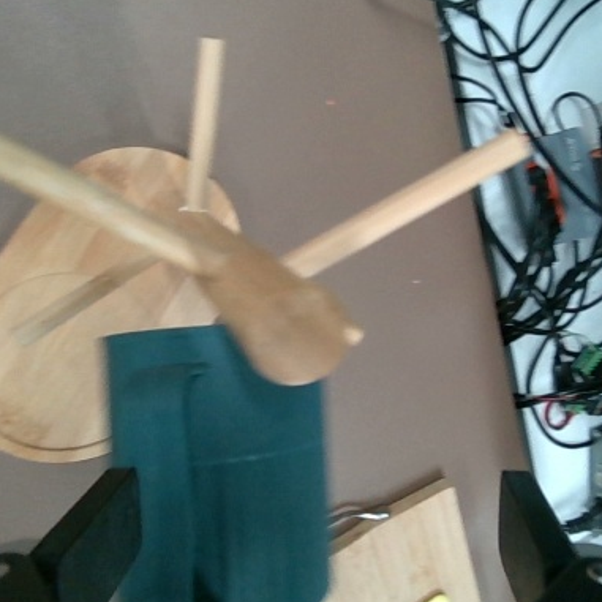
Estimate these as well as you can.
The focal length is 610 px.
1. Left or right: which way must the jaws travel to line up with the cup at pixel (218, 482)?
left
